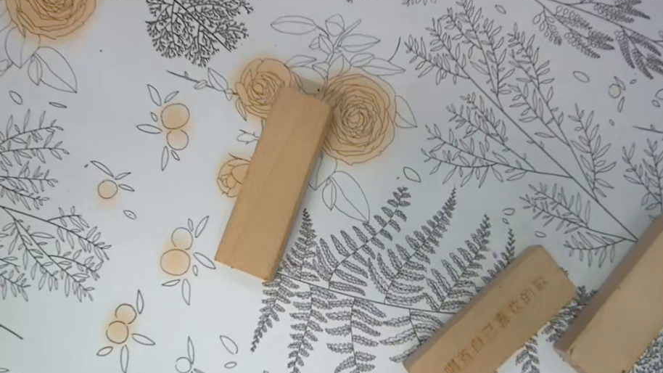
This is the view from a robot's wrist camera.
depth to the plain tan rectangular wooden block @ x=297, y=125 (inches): 8.2
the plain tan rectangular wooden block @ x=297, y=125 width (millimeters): 25
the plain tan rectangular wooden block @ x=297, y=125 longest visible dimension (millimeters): 75
